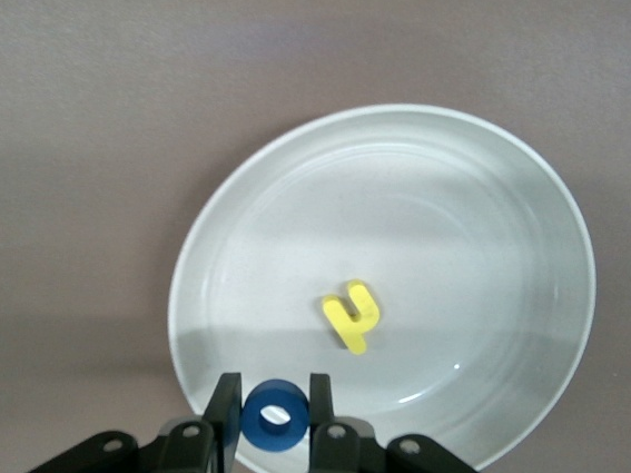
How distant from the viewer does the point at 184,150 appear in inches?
7.66

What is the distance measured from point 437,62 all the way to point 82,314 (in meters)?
0.208

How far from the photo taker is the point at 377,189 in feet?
0.663

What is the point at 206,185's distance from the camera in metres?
0.200

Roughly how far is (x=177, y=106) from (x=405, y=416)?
0.646 ft

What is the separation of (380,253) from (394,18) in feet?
0.346

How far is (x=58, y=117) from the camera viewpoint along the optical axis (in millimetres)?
186

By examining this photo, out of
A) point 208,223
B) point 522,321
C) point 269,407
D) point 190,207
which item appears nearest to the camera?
point 269,407

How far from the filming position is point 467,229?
0.211 meters

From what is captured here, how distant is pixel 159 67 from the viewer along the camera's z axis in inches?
7.29

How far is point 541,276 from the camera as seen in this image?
0.213m

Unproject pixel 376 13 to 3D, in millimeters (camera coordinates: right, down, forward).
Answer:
(26, -97, 188)

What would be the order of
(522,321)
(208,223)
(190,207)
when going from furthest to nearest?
(522,321)
(190,207)
(208,223)

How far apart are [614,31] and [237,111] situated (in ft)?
0.575

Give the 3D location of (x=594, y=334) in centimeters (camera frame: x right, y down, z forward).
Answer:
(15.5, 5.4, 23.9)

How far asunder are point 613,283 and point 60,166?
0.284 m

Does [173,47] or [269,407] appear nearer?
[269,407]

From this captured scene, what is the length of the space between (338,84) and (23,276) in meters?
0.175

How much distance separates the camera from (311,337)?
21.9 cm

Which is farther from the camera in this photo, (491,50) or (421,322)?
(421,322)

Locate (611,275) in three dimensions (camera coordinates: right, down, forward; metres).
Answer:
(0.158, 0.021, 0.231)

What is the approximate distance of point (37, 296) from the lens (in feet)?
0.675

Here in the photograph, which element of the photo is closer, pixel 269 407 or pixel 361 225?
pixel 269 407
